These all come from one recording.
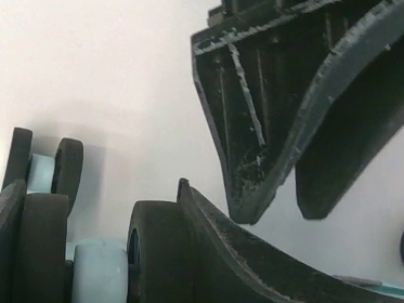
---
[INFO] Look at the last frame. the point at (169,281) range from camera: 0.079 m
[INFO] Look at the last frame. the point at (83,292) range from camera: 0.104 m
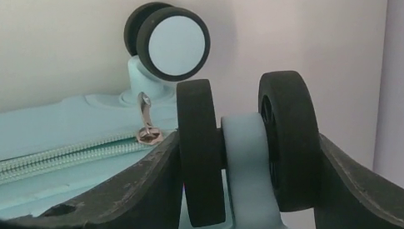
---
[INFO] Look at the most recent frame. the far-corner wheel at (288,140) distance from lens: 0.126 m
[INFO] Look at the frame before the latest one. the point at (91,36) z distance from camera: 0.344 m
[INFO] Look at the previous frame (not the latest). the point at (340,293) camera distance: 0.081 m
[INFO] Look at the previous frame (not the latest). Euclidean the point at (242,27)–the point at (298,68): 0.029 m
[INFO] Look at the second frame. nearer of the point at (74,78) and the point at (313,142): the point at (313,142)
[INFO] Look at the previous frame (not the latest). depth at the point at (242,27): 0.202 m
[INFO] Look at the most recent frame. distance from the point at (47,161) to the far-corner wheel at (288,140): 0.128 m
